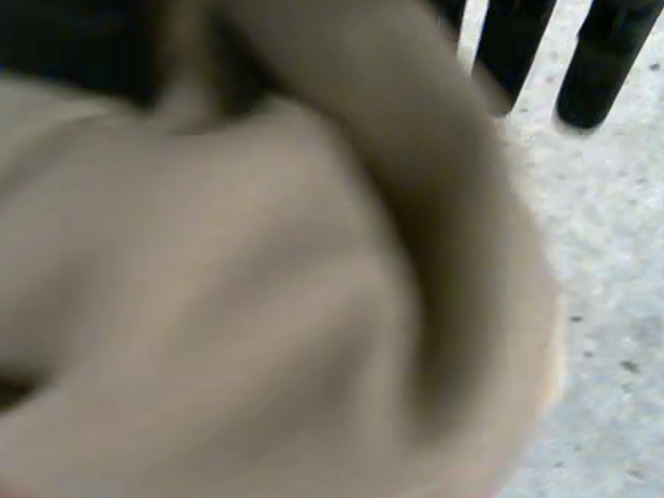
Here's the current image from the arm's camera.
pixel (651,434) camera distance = 444 millimetres
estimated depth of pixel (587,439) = 451 millimetres
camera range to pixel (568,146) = 499 millimetres
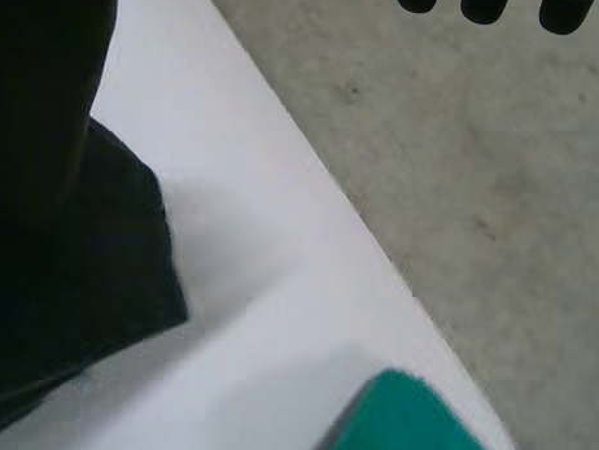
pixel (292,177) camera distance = 481 millimetres
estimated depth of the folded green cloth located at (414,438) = 286 millimetres
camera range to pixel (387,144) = 564 millimetres
